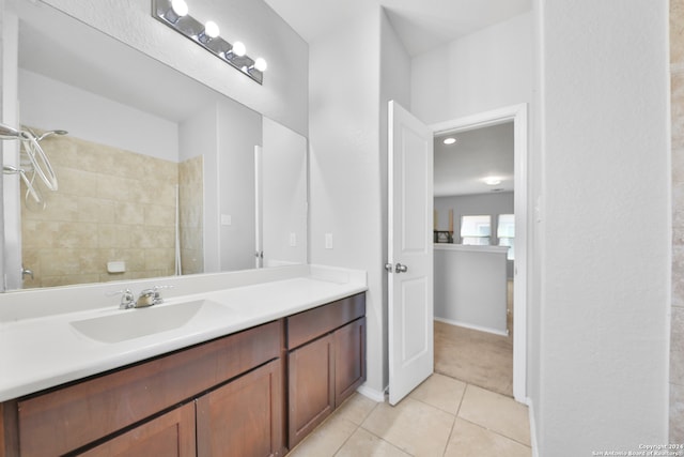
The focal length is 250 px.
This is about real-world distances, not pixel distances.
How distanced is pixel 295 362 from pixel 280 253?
833mm

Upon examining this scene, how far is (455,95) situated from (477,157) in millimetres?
2625

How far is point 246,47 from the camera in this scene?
5.45 ft

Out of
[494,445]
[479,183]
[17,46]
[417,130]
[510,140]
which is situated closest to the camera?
[17,46]

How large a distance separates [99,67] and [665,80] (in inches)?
85.7

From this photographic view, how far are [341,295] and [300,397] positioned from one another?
548mm

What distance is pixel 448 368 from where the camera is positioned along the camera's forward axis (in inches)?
84.7

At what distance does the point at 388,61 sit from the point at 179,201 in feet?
5.58

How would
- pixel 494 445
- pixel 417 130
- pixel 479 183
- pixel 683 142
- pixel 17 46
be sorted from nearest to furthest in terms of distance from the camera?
pixel 683 142, pixel 17 46, pixel 494 445, pixel 417 130, pixel 479 183

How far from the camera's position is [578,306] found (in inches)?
36.5

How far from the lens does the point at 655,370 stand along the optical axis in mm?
834

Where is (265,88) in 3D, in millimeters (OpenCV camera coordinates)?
(-541, -992, 1779)

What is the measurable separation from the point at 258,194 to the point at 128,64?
88 cm

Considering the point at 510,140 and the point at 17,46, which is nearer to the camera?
the point at 17,46

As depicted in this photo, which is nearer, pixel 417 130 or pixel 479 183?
pixel 417 130

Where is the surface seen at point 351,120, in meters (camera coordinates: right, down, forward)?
(0.07, -0.79, 1.84)

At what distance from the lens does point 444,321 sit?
326cm

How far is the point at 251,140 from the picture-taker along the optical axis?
170 centimetres

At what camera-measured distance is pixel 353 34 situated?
1837 mm

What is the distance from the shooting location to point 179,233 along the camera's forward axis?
4.43ft

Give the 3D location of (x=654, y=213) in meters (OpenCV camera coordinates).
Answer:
(1.04, -0.05, 0.84)

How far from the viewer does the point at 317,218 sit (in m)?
2.01
